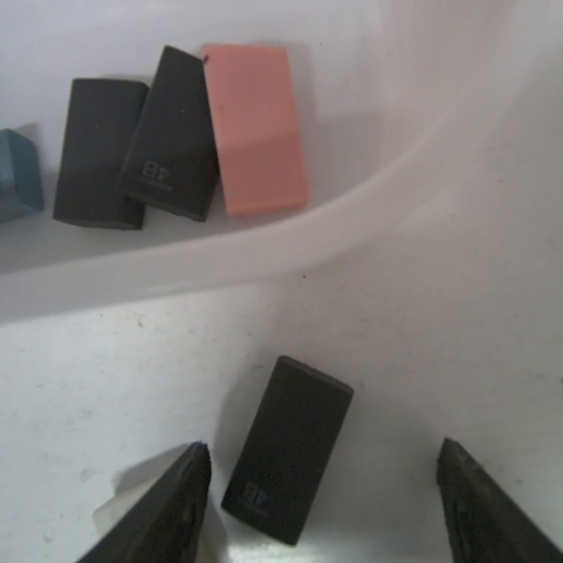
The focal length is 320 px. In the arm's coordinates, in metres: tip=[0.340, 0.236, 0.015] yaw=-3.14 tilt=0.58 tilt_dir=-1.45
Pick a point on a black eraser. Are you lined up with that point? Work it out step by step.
Black eraser: at (288, 438)
Going straight down, the gripper lands at: (322, 459)
Error right in the picture ≈ -0.010 m
Error up in the picture ≈ 0.006 m
Picture right, in the arm's axes = (cos(yaw), sin(yaw)) = (cos(-3.14), sin(-3.14)) = (-1.000, -0.002)
Picture up, in the arm's axes = (-sin(yaw), cos(yaw)) = (0.002, -1.000)
Move = error right × picture right + error up × picture up = -0.010 × (-1.000, -0.002) + 0.006 × (0.002, -1.000) = (0.010, -0.006) m
Target = tip + move = (0.340, 0.236) + (0.010, -0.006) = (0.350, 0.230) m
Length of the move = √(0.010² + (-0.006)²) = 0.012 m
Lined up (within 0.02 m)? 0.012 < 0.02, so yes
